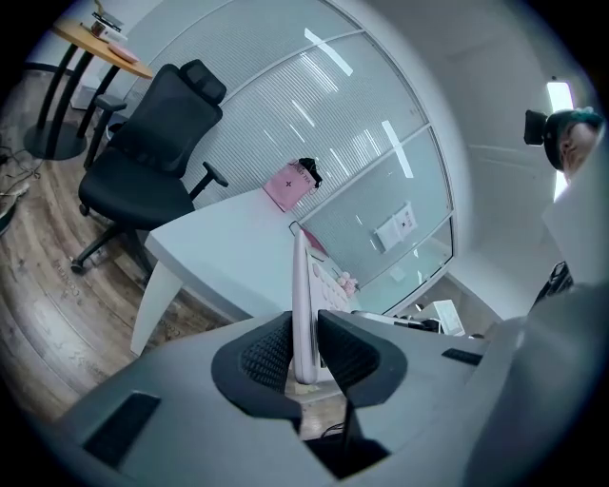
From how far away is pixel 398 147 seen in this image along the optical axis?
3.383 ft

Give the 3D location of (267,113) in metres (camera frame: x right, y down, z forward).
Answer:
(-0.271, -0.957, 0.833)

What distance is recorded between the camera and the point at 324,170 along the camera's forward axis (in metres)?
1.07

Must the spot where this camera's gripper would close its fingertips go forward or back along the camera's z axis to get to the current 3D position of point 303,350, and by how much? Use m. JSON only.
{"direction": "back", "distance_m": 0.032}

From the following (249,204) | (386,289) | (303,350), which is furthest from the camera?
(386,289)

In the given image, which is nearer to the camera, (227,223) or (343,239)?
(227,223)

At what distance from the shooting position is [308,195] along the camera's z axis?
44.71 inches

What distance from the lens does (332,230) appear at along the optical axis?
1290 millimetres

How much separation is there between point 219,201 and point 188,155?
0.42 meters

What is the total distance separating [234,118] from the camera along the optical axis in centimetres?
80.9

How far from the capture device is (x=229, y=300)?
0.543 feet

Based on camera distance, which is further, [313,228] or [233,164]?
[313,228]

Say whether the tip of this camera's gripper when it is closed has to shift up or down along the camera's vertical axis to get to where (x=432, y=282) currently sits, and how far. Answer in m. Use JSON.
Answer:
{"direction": "down", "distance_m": 0.601}

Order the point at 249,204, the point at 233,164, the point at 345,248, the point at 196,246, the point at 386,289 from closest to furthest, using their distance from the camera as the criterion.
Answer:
1. the point at 196,246
2. the point at 249,204
3. the point at 233,164
4. the point at 345,248
5. the point at 386,289

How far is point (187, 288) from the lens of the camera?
0.533 ft

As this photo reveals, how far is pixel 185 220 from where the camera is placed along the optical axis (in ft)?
0.57

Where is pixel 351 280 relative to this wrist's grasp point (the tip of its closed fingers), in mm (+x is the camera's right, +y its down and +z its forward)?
(253, 155, 656)

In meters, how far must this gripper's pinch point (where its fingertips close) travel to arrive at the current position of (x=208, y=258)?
0.16

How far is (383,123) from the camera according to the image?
932 millimetres

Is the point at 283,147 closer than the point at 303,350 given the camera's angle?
No

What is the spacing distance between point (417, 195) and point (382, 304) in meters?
1.66

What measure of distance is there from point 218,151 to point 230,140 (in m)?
0.13

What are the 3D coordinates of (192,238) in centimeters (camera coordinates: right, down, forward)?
(-15.6, -0.6, 17.1)

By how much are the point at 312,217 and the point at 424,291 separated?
2.32 metres

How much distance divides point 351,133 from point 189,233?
128.8 centimetres

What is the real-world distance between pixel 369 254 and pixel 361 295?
634 millimetres

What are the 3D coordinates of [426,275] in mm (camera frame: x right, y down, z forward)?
(1995, 534, 1907)
